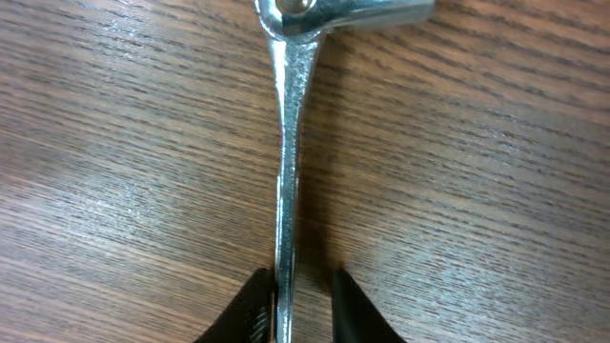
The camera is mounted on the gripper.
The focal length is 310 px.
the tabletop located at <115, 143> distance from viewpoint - 3in.
